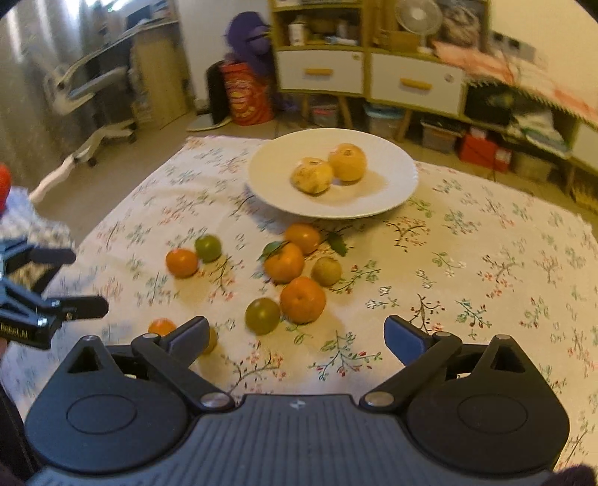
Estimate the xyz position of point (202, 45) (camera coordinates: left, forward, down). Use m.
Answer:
(0.568, 1.261, -1.261)

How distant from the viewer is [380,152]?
35.5cm

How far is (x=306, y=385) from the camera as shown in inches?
7.67

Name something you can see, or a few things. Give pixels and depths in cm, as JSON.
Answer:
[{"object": "plate", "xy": [395, 194], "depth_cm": 28.8}]

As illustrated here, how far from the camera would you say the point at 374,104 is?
1034 mm

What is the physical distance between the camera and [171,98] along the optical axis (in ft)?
4.940

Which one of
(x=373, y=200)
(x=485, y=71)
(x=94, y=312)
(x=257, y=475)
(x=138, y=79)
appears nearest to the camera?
(x=257, y=475)

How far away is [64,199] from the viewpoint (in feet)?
3.731

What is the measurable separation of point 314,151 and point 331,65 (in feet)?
2.650

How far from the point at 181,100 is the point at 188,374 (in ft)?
6.641

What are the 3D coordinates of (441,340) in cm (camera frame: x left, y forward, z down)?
(-5.2, 8.6, 3.1)

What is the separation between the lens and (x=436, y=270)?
0.821ft

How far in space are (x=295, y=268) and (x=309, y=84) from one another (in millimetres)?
1050

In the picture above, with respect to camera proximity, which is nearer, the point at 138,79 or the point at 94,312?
the point at 94,312

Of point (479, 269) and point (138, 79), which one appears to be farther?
point (138, 79)

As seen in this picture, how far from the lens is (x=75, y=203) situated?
3.517 feet

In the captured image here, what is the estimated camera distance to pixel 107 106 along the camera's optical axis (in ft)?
4.926

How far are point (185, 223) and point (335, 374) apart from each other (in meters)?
0.254
